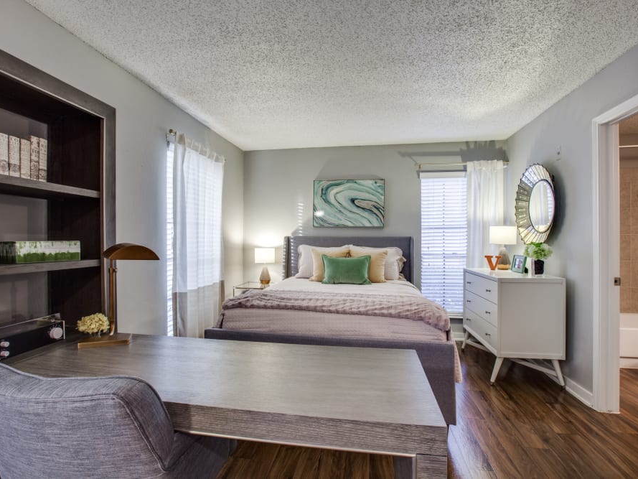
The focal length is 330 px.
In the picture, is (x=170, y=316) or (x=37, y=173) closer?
(x=37, y=173)

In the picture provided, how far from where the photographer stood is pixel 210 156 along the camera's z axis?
3659 mm

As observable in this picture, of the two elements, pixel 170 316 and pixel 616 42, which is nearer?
pixel 616 42

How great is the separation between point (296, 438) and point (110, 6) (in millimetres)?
2257

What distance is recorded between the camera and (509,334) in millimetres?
2866

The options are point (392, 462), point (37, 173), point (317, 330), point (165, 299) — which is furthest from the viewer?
point (165, 299)

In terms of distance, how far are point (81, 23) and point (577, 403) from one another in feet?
13.9

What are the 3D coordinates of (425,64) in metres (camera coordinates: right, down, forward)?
(0.75, -1.24, 2.38)

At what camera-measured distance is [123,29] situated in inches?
77.4

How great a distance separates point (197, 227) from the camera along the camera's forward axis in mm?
3348

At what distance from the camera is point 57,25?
191 cm

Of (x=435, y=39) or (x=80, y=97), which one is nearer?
(x=80, y=97)

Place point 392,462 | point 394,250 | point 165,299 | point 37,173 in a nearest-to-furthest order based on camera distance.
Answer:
point 37,173
point 392,462
point 165,299
point 394,250

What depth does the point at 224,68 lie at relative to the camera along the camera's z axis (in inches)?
95.8

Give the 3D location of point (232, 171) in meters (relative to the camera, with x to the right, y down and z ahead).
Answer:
(-1.18, -0.92, 4.49)

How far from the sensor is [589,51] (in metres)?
2.22

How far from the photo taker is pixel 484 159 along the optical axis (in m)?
4.33

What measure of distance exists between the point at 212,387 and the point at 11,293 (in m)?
1.39

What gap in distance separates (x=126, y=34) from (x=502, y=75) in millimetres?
2624

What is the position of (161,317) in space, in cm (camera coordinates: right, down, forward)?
(-138, 68, 286)

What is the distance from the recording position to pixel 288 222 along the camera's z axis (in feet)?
15.5

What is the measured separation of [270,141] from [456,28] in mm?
2824

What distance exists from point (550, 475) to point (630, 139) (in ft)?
12.7
